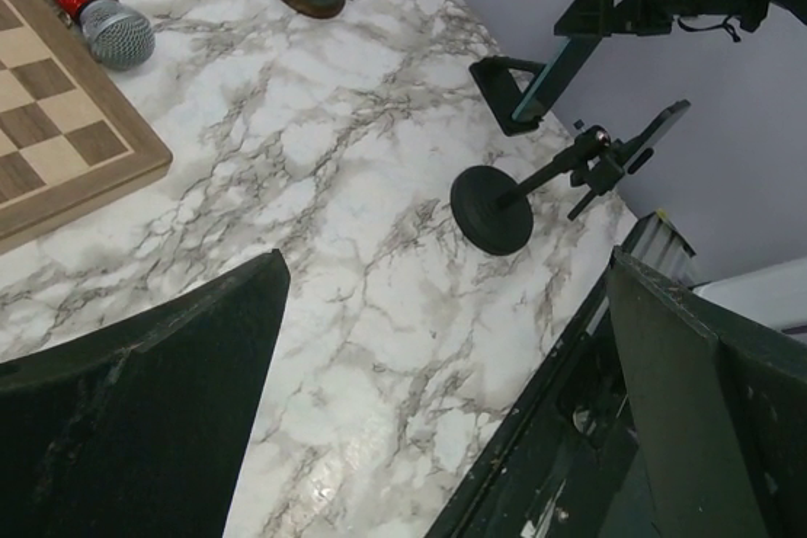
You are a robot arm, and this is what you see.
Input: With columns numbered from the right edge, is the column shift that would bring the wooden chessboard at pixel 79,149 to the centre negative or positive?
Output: negative
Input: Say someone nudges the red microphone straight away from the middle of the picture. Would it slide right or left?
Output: left
